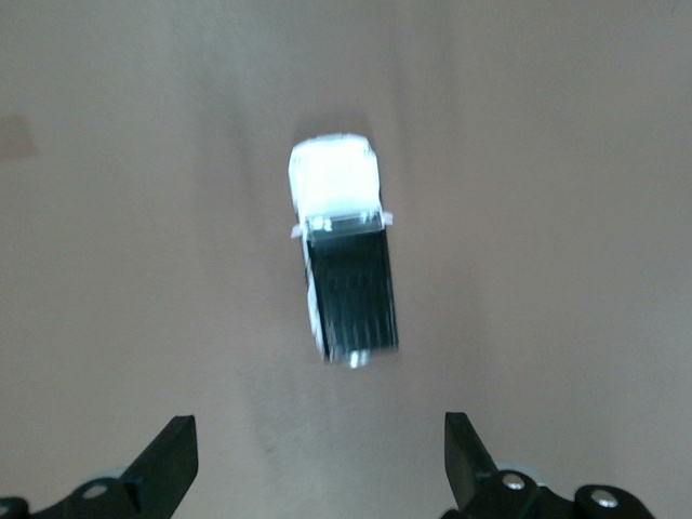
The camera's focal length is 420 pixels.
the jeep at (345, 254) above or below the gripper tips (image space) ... above
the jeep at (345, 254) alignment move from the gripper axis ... 0.8 centimeters right, 6.1 centimeters up
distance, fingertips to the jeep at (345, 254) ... 10.2 centimeters
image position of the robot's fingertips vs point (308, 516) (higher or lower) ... higher
